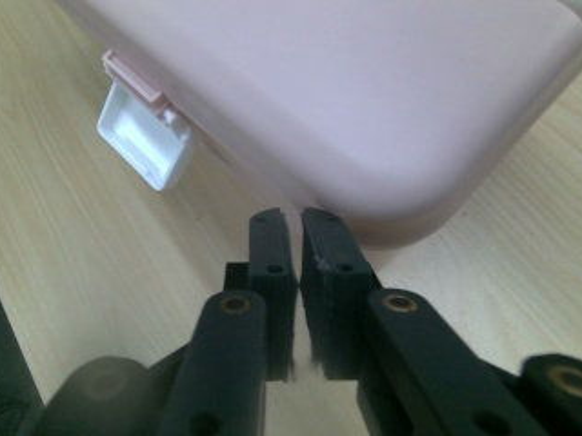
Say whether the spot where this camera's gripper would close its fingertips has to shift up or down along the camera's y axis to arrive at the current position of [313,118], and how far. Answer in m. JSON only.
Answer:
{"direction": "up", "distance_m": 0.034}

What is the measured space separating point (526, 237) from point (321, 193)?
0.174m

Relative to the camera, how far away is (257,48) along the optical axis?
0.388ft

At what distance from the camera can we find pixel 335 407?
0.727 feet

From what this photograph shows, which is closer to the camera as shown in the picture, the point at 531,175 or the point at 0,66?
the point at 531,175

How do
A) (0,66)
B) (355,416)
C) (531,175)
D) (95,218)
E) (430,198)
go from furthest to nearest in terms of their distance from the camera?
(0,66)
(95,218)
(531,175)
(355,416)
(430,198)

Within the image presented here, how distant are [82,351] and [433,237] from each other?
0.757ft

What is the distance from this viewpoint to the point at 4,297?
26.1 centimetres

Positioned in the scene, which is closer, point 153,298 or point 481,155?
point 481,155

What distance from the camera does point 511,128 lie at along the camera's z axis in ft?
0.372

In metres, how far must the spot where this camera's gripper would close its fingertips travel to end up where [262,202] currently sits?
0.145

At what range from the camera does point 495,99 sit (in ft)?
0.359

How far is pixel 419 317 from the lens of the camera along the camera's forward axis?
68 millimetres

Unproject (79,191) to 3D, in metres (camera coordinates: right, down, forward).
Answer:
(-0.154, -0.019, 0.274)

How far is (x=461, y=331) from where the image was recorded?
22.4cm

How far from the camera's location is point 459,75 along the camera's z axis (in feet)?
0.367

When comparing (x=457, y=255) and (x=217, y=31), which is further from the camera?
(x=457, y=255)

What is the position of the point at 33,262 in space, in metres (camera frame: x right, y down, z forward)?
(-0.183, 0.032, 0.265)

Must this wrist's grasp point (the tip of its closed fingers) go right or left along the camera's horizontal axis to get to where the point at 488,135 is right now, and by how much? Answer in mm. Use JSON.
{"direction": "right", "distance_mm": 52}

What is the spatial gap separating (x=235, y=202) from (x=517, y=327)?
0.175 m

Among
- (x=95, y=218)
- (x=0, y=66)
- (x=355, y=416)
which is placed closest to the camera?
(x=355, y=416)

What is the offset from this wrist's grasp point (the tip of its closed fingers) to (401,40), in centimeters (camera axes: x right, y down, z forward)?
(3.2, -5.7, 0.3)

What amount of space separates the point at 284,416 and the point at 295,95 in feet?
0.605

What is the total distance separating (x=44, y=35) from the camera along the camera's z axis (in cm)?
31.5

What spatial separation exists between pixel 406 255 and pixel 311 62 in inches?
5.96

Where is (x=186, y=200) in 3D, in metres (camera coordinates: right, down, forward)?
(-0.071, -0.012, 0.262)

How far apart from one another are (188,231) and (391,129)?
0.180 meters
